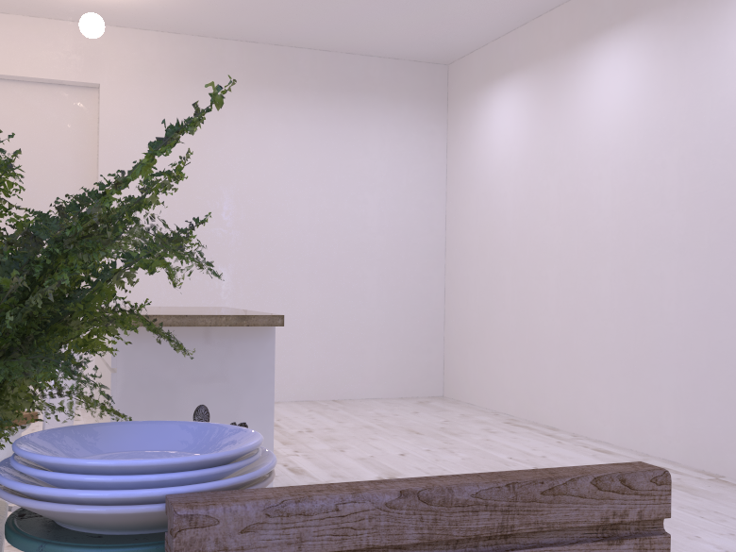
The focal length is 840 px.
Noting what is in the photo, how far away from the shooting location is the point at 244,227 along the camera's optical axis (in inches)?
266

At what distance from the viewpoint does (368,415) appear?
6.22 meters

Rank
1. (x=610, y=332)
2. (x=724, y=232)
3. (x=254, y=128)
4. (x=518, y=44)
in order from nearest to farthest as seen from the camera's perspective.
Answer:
(x=724, y=232) → (x=610, y=332) → (x=518, y=44) → (x=254, y=128)

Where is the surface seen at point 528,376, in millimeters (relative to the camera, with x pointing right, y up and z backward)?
(1172, -730, -6127)

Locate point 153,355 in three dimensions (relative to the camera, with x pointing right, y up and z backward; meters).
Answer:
(-0.84, -0.31, -3.26)

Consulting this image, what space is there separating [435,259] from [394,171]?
85 cm

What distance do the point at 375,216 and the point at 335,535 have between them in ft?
22.2

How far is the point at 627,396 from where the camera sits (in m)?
5.11

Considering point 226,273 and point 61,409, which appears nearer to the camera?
point 61,409

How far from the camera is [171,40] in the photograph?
258 inches

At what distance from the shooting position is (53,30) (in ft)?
20.4

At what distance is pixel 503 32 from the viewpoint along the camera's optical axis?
6487 mm

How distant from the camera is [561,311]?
5.76 meters

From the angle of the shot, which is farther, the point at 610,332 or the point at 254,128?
the point at 254,128

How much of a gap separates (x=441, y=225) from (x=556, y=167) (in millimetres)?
1706

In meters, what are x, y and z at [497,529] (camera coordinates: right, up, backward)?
(0.07, -0.14, -0.46)

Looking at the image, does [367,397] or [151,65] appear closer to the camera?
[151,65]

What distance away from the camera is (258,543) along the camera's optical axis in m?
0.41

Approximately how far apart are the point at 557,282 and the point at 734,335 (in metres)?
1.60

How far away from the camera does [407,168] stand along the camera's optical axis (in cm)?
728

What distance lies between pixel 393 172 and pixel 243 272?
158cm

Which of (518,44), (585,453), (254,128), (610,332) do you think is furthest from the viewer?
(254,128)

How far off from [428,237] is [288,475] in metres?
3.54
